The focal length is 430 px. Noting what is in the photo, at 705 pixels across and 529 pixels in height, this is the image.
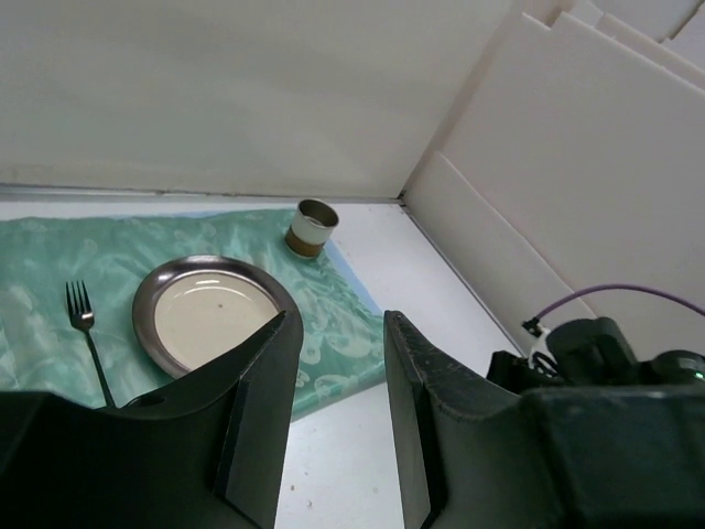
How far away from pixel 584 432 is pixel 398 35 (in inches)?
33.20

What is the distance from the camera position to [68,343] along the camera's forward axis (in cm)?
47.2

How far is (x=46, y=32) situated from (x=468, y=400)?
0.64 meters

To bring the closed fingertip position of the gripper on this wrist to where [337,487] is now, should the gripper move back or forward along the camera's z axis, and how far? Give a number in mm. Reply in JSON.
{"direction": "forward", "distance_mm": 361}

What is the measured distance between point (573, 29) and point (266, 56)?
1.870 ft

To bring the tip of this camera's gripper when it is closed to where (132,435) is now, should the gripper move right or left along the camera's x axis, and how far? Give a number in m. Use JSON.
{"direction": "left", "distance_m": 0.018}

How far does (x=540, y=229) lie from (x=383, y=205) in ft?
1.17

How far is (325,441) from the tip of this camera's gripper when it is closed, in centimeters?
44.3

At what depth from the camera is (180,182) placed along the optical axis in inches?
29.20

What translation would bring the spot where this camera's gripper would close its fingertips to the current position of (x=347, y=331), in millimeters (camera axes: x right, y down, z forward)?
(-7, 78, 524)

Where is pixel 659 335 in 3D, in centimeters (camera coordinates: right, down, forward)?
(52.7, 11.2, 74.0)

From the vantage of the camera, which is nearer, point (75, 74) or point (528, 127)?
point (75, 74)

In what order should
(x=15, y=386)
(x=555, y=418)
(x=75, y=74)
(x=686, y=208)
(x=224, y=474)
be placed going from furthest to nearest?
(x=686, y=208) → (x=75, y=74) → (x=15, y=386) → (x=224, y=474) → (x=555, y=418)

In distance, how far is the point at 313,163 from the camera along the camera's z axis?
880 mm

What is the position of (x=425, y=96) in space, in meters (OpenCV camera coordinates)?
(0.148, -0.368, 0.907)

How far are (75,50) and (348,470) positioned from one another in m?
0.61

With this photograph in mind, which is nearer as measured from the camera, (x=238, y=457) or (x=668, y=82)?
(x=238, y=457)

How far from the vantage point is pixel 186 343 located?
0.54 metres

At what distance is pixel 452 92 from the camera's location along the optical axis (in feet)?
3.08

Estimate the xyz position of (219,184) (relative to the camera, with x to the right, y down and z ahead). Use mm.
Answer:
(-250, -159, 791)

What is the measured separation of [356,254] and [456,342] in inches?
10.03

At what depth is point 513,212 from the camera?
0.92 m

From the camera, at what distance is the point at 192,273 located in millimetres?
596

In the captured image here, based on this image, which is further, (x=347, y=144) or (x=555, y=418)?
(x=347, y=144)

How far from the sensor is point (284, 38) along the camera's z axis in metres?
0.65

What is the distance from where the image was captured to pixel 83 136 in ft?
1.97

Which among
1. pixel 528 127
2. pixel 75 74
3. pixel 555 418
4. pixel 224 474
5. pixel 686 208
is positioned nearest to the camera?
pixel 555 418
